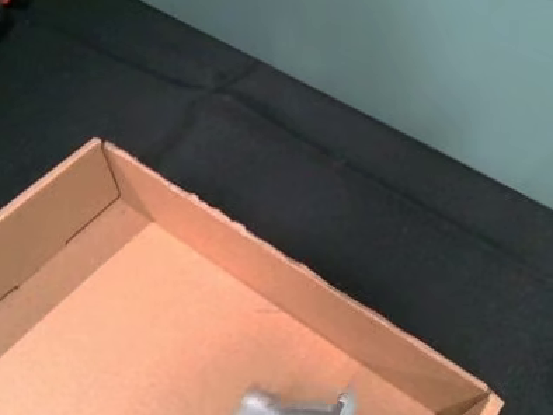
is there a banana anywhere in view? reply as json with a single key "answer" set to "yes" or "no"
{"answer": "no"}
Order the box floor at column 84, row 387 and pixel column 101, row 66 by distance to the camera: which is closest? Answer in a sentence.
Of the box floor at column 84, row 387 and pixel column 101, row 66, nearest the camera position is the box floor at column 84, row 387.
Let me check the distance from pixel column 337, row 380 to the box floor at column 84, row 387. Answer in a sentence.
The distance of pixel column 337, row 380 from the box floor at column 84, row 387 is about 4.1 in.
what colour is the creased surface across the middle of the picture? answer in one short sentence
it's black.
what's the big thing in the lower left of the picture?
an open cardboard box
